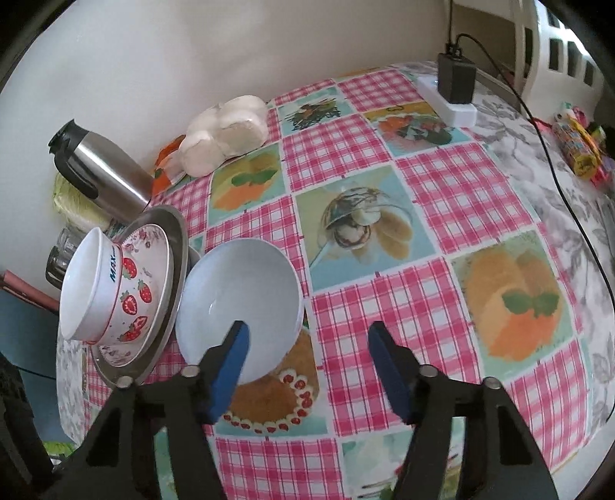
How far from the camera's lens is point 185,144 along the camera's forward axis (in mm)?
290

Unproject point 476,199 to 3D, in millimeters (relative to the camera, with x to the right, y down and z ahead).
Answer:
(171, -65, 186)

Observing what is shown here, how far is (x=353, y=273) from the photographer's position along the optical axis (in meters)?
0.20

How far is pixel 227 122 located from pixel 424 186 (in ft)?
0.88

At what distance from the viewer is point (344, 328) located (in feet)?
0.61

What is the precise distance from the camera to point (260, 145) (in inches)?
12.55

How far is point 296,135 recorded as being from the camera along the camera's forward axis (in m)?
0.31

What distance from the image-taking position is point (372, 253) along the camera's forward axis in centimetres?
20.3

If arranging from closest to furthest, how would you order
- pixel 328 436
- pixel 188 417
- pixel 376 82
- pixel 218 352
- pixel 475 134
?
pixel 188 417 → pixel 218 352 → pixel 328 436 → pixel 475 134 → pixel 376 82

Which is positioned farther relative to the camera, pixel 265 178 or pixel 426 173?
pixel 265 178

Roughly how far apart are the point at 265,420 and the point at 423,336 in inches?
5.95

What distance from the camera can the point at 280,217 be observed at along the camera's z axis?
0.836ft

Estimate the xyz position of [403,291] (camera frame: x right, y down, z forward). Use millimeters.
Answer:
(80, 22, 181)

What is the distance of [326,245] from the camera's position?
0.727ft

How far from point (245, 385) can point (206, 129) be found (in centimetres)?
34.2

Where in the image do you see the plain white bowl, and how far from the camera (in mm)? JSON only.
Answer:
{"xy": [240, 304], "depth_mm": 195}

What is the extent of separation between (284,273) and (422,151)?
212 millimetres
